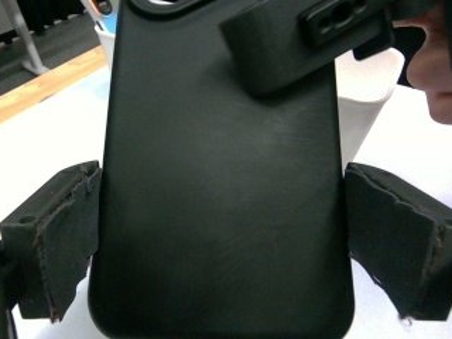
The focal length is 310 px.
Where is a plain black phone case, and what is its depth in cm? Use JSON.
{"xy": [222, 263], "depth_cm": 8.2}
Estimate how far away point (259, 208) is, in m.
0.085
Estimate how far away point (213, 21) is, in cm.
10.2
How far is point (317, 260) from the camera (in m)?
0.085
